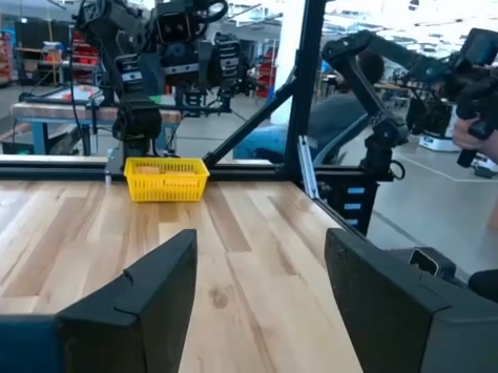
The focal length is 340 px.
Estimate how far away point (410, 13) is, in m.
3.805
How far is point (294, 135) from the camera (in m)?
0.778
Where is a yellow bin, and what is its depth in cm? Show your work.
Location: (166, 179)
Opposite edges: (127, 179), (206, 179)
Apparent size = 206 - 127 = 79 px
Real size ≈ 14.1 cm
Distance from the camera = focal length · real size / apparent size = 340 · 14.1 / 79 = 60.7 cm
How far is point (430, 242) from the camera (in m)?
2.618
